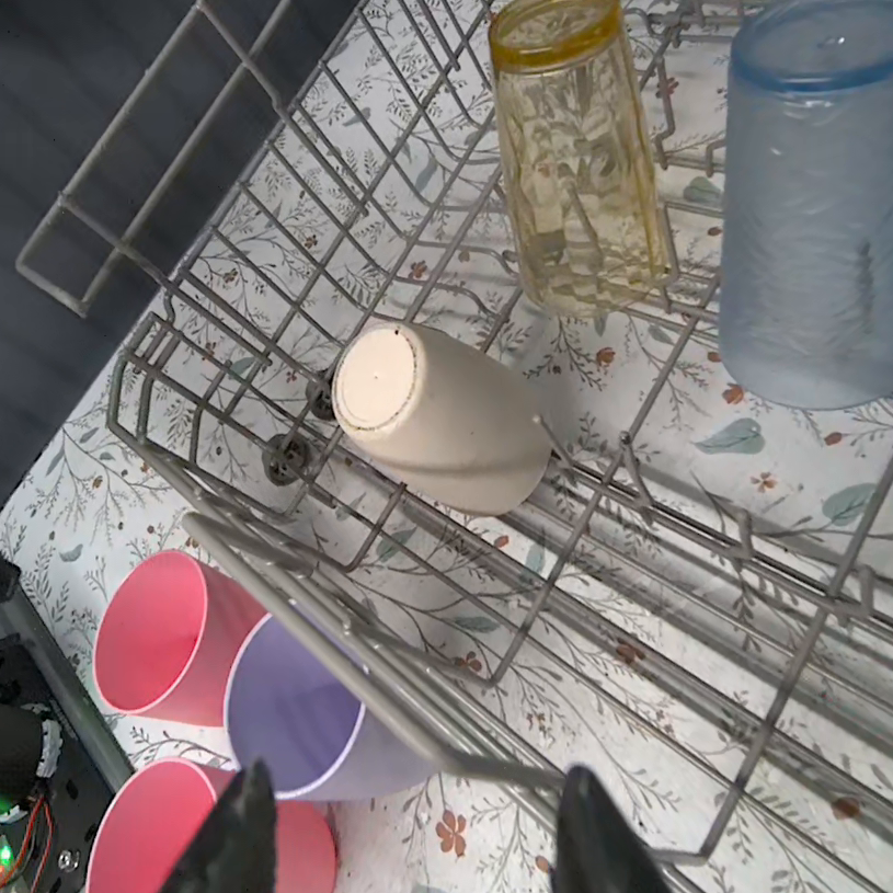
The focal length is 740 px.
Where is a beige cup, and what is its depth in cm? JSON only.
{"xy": [433, 408], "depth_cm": 31.2}
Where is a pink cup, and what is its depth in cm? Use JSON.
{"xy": [162, 804], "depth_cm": 36.2}
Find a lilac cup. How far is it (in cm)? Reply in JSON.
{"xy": [301, 722], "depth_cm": 36.9}
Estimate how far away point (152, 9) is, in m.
0.721
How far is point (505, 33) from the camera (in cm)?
33.5
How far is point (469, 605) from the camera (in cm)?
41.5
